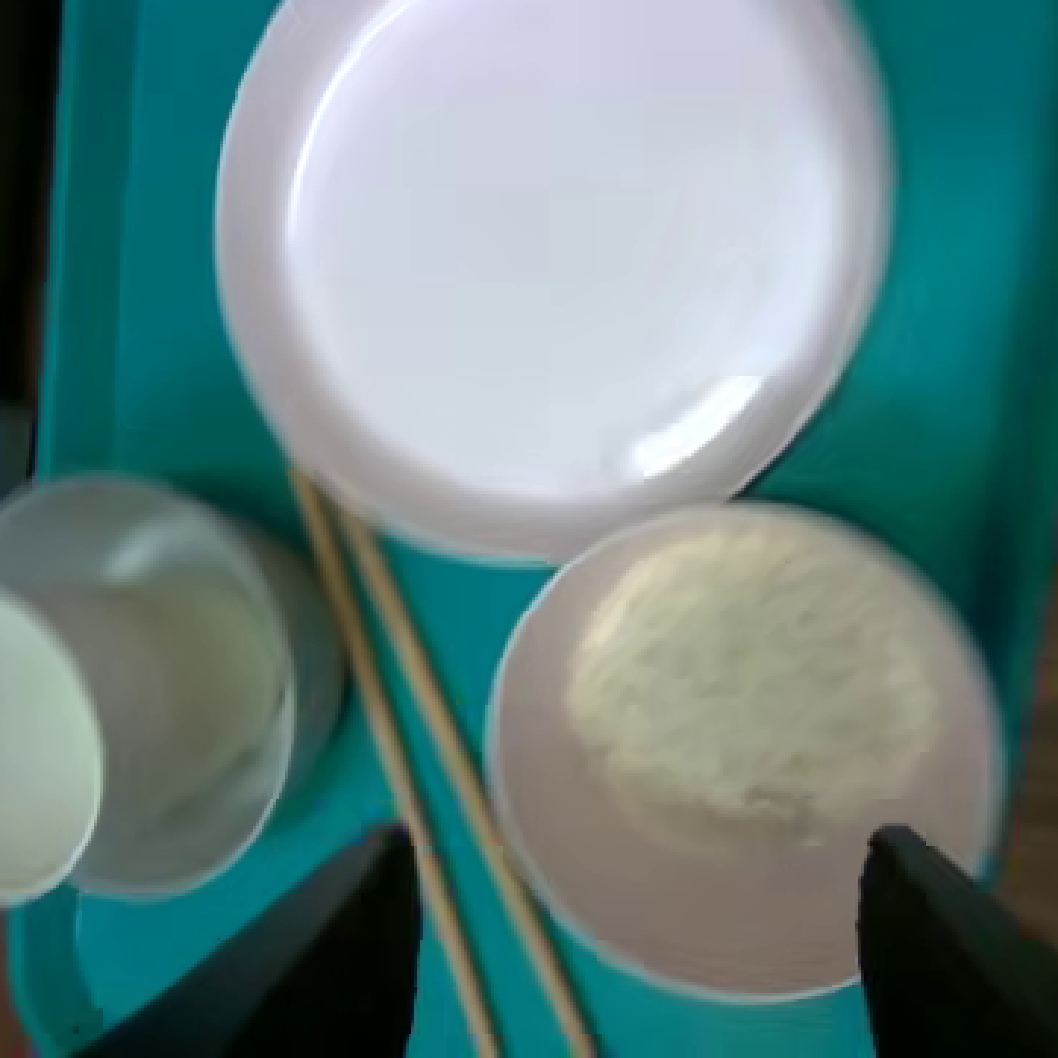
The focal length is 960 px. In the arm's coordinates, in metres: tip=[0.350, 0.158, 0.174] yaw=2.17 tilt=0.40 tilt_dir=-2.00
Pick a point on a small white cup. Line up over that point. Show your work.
Small white cup: pixel (60, 703)
Going straight down, the gripper lands at: (767, 607)
Offset right in the picture ≈ -0.159 m
Offset up in the picture ≈ -0.020 m
Picture right, in the arm's axes = (cos(yaw), sin(yaw)) = (cos(2.17), sin(2.17)) = (-0.564, 0.826)
Picture up, in the arm's axes = (-sin(yaw), cos(yaw)) = (-0.826, -0.564)
Move = offset right * picture right + offset up * picture up = -0.159 * (-0.564, 0.826) + (-0.020) * (-0.826, -0.564) = (0.106, -0.120) m
New position = tip + move = (0.350, 0.158) + (0.106, -0.120) = (0.456, 0.038) m
Length of the move = sqrt(0.106^2 + (-0.120)^2) = 0.160 m
Lined up before the move (within 0.02 m)? 0.160 >= 0.02, so no
